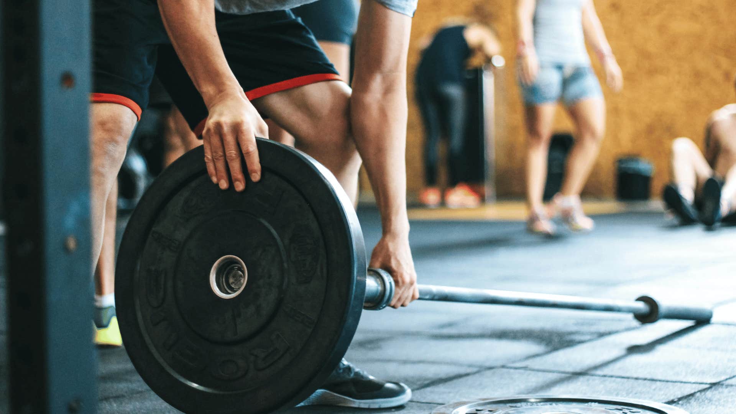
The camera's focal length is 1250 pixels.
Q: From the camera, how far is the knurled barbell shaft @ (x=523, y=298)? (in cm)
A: 303.4 cm.
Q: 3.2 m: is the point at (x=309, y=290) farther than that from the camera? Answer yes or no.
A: No.
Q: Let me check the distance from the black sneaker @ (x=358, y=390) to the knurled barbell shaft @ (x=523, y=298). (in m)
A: Roughly 0.505 m in a straight line.
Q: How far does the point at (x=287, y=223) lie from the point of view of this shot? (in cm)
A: 242.5 cm, roughly.
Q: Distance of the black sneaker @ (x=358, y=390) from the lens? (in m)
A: That's 2.792 m.
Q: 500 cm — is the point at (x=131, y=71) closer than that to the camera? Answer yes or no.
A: Yes.
